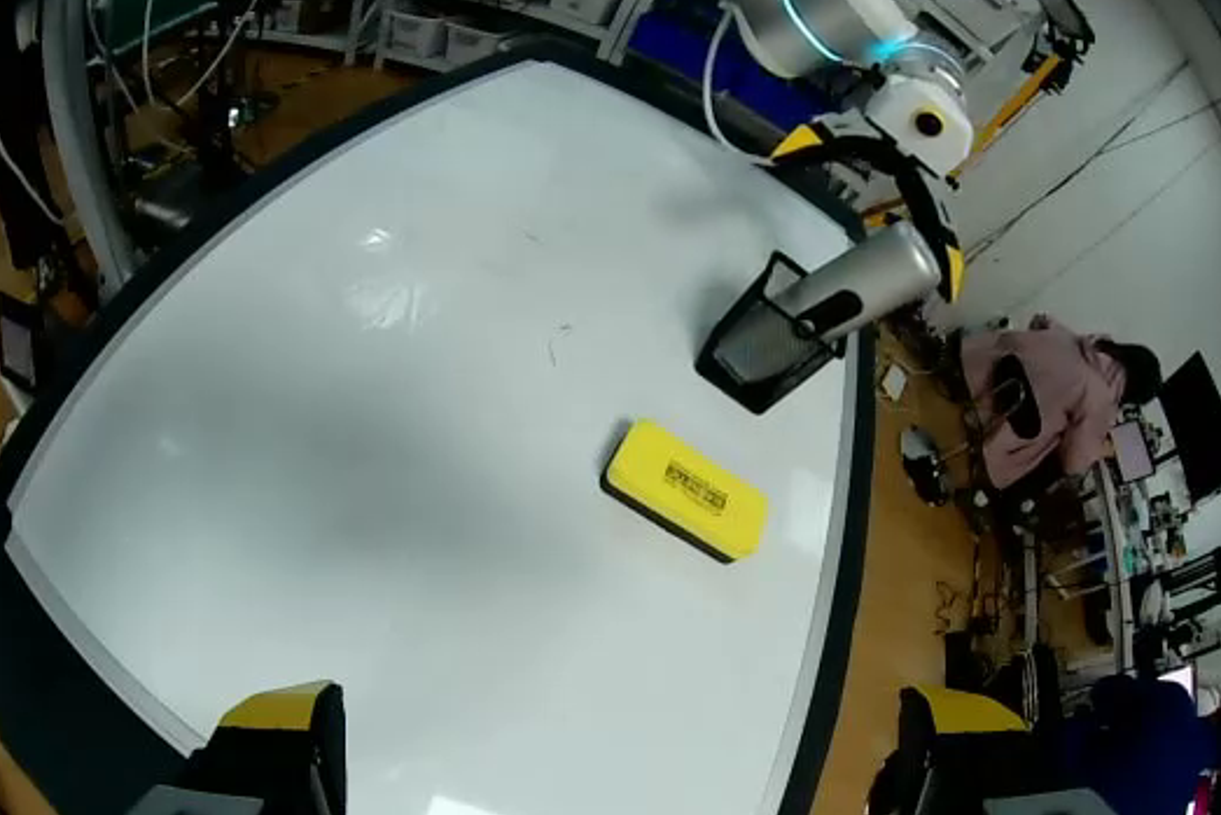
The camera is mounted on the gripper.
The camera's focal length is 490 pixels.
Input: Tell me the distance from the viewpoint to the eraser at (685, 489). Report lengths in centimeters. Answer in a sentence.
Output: In this image, the depth of the eraser at (685, 489) is roughly 31.2 cm.
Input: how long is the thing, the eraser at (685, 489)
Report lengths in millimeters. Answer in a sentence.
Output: Physically, the eraser at (685, 489) is about 114 mm in length.
